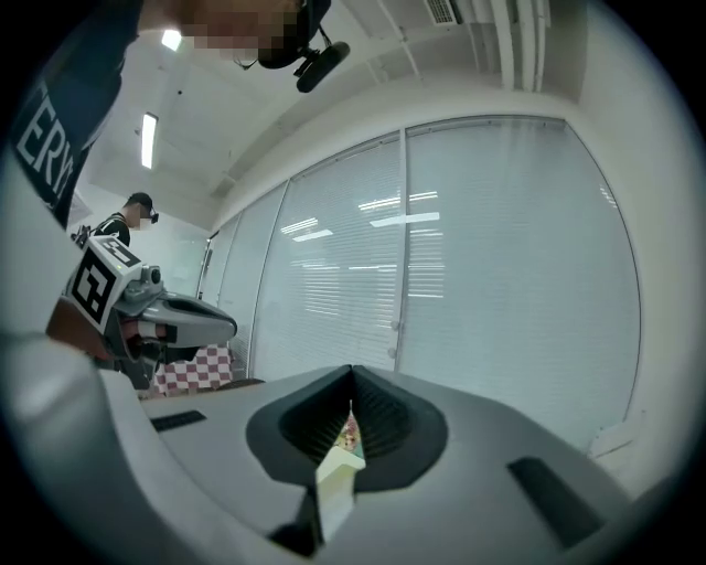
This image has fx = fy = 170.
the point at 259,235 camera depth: 139.1 cm
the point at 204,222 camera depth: 266.9 cm
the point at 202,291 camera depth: 256.2 cm
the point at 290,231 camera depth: 113.9 cm
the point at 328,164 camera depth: 113.2 cm
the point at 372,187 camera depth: 85.5 cm
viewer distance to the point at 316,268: 91.9 cm
